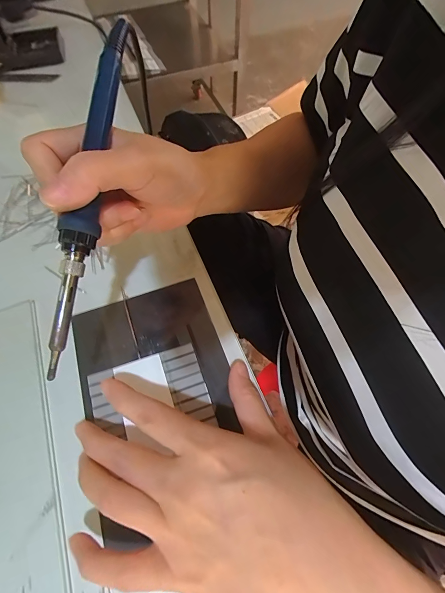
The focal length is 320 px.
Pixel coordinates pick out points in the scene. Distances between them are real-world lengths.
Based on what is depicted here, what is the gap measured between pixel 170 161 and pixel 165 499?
0.185 m

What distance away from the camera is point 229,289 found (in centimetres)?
39.0

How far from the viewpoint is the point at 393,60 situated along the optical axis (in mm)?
183

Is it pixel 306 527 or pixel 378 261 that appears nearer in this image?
pixel 306 527

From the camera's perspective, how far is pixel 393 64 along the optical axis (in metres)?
0.182

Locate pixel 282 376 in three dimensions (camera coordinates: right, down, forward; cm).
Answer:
(7.6, 10.1, 40.6)

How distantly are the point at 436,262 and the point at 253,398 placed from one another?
131 mm

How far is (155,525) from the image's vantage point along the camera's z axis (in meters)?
0.155

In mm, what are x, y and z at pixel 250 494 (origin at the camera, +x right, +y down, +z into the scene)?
(12, 90, 145)

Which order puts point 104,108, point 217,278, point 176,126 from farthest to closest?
1. point 176,126
2. point 217,278
3. point 104,108

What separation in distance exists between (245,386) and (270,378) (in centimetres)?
50.4

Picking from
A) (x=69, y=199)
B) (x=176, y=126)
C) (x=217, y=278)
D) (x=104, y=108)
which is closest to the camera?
(x=69, y=199)

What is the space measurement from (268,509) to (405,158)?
196 millimetres

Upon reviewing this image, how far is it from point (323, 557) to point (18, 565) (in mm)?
170

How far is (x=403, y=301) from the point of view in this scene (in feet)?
0.611

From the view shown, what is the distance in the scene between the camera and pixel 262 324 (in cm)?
42.3

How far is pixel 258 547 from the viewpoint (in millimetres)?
139

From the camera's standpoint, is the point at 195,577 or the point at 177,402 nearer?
the point at 195,577

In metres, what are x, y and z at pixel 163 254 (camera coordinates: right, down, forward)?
(-0.053, -0.038, 0.285)

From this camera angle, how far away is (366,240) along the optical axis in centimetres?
20.2

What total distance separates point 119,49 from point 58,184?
97 millimetres

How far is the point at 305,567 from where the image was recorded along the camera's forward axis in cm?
13.3
